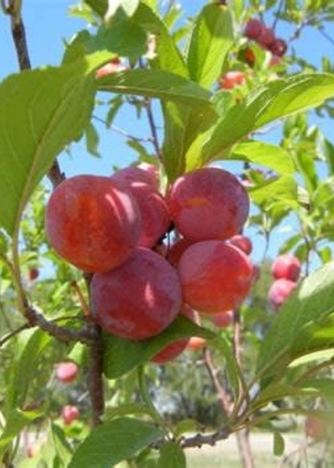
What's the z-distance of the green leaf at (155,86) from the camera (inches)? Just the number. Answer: 13.7
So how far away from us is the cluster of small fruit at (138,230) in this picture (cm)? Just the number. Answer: 37.3
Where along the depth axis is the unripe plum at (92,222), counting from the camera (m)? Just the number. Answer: 0.367
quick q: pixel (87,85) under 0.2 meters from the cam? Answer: no
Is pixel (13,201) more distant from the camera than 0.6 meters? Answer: no
